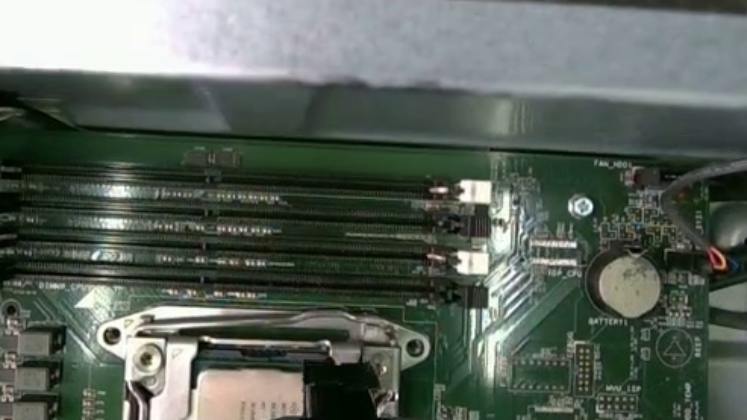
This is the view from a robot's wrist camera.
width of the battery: 2.3 cm
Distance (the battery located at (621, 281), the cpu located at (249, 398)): 12.0 cm
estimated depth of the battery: 18.6 cm
